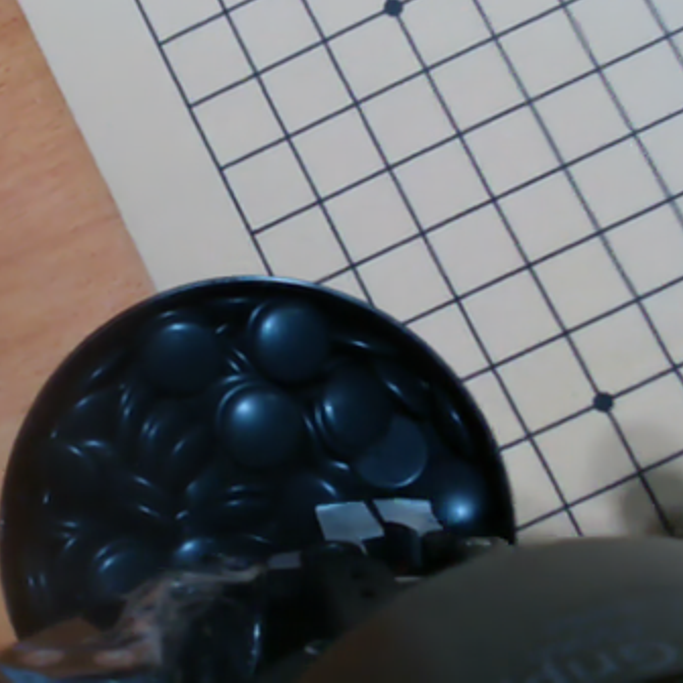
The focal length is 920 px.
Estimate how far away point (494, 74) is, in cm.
28.6
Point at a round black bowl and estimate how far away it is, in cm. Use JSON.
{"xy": [251, 405], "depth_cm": 23.7}
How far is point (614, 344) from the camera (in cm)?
27.5
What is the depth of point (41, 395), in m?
0.240
